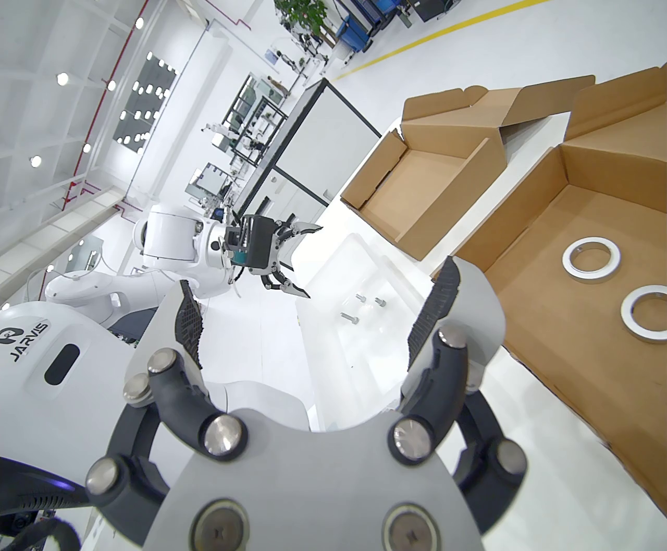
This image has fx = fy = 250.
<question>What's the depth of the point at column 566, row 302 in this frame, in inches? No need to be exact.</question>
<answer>10 inches</answer>
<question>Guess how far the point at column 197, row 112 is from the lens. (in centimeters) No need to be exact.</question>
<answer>477 centimeters</answer>
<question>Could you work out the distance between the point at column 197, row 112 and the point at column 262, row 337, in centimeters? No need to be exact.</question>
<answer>477 centimeters</answer>
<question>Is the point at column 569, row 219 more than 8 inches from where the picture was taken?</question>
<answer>yes</answer>
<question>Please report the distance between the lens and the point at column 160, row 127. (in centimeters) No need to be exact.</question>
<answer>476 centimeters</answer>
